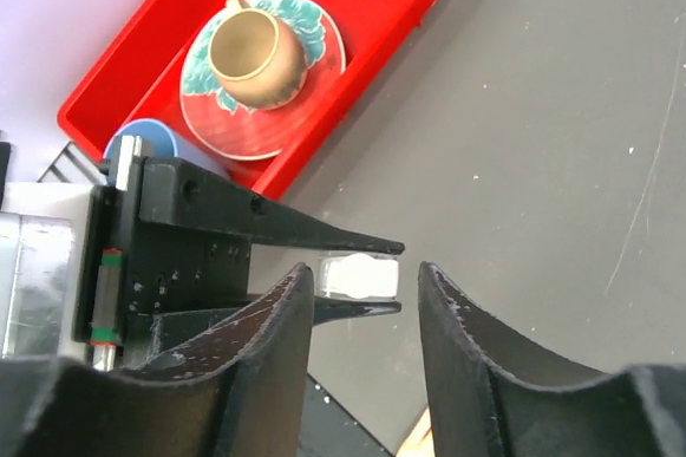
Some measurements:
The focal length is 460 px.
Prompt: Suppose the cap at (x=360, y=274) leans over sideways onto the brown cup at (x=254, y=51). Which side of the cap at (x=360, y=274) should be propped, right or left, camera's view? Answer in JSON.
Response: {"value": "left"}

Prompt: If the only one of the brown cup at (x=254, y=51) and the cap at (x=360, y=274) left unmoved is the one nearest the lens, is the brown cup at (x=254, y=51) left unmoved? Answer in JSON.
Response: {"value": "no"}

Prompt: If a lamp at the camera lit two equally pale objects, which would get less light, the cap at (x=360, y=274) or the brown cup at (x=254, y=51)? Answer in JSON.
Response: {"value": "the brown cup"}

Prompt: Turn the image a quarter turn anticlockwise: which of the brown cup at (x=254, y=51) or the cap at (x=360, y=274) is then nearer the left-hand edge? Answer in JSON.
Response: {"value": "the brown cup"}

